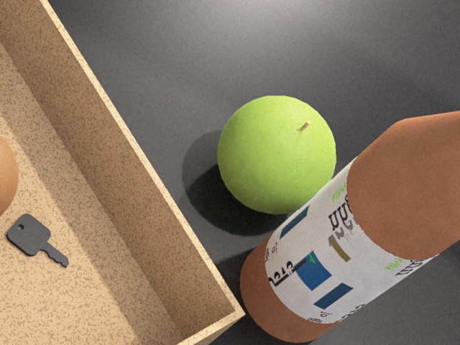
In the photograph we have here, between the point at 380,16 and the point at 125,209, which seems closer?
the point at 125,209

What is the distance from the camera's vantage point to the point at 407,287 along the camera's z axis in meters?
0.870

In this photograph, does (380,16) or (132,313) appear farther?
(380,16)

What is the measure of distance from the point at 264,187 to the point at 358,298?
0.104 metres

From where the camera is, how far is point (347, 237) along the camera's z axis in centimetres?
69.4

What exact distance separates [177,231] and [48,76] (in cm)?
14.4

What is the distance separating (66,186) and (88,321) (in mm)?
95

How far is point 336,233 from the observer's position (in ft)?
2.300

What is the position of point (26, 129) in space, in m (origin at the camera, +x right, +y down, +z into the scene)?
(-0.137, -0.029, 0.791)

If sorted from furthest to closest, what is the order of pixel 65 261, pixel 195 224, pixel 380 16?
pixel 380 16 → pixel 195 224 → pixel 65 261

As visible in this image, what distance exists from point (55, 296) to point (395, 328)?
0.255 m

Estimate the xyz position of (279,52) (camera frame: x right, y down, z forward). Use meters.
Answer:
(0.039, -0.094, 0.920)

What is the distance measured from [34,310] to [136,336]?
0.069 meters

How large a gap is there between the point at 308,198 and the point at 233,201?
0.061 metres

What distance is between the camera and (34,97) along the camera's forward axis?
80.4 centimetres

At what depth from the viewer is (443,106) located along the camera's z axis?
3.182 ft

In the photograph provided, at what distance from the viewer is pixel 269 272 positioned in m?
0.772

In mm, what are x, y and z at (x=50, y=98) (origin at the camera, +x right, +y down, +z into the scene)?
(-121, -50, 788)

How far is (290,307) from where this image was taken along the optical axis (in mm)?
768

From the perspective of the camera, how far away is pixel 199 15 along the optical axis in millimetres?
903

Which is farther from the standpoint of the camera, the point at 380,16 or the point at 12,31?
the point at 380,16

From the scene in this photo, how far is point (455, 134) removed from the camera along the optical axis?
63.1 cm

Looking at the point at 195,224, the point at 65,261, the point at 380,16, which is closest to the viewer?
the point at 65,261
